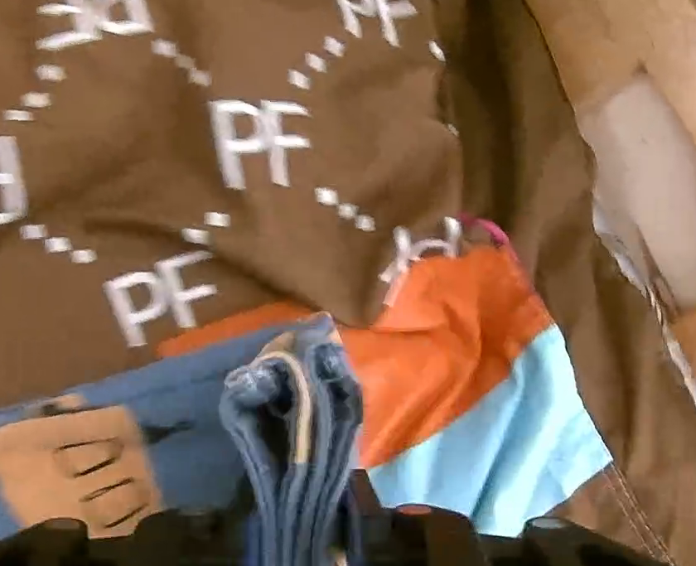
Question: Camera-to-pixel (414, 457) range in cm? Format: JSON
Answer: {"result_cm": 20.2}

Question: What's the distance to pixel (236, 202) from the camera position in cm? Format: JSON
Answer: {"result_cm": 17.6}

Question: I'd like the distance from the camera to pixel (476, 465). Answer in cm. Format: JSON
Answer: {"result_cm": 20.0}

